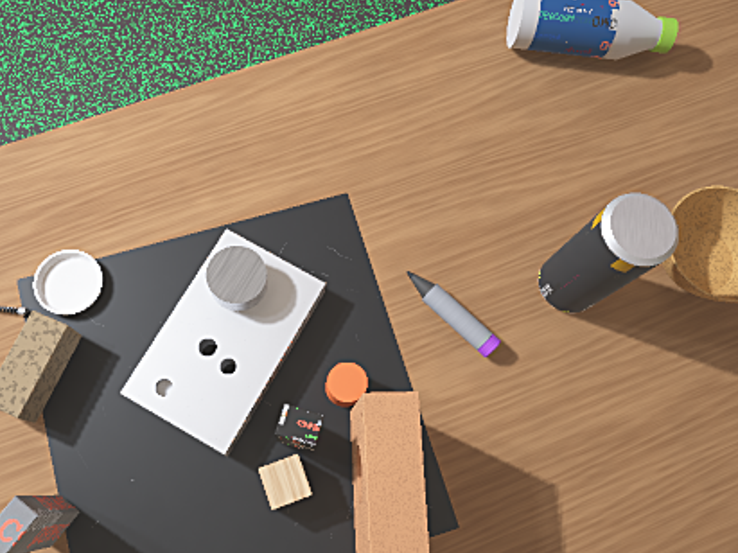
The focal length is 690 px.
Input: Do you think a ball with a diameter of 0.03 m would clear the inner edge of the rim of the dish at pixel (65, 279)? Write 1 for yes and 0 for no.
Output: 1
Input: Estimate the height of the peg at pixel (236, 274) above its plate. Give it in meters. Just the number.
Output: 0.02
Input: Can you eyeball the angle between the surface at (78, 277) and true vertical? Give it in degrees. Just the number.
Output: 90
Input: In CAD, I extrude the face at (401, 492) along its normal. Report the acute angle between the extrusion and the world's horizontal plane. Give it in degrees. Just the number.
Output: 90
